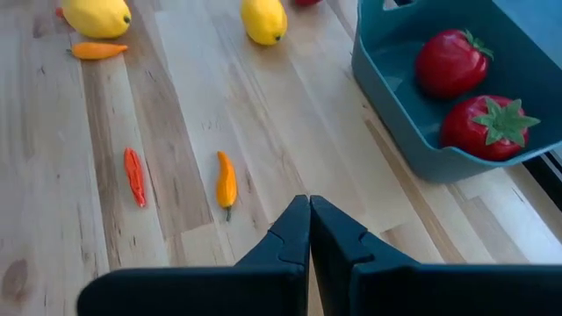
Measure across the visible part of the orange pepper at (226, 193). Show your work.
Actual span ~ 6.1 cm
Opposite edges: (226, 154), (226, 220)
Span in the image = 220 - 154 = 66 px
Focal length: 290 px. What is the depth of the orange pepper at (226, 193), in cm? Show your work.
Depth = focal length * actual span / span in the image = 290 * 6.1 / 66 = 26.8 cm
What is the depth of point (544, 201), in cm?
28.5
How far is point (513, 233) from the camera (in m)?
0.27
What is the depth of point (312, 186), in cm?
27.2
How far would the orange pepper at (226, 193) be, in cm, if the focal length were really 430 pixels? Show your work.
Depth = focal length * actual span / span in the image = 430 * 6.1 / 66 = 39.7 cm
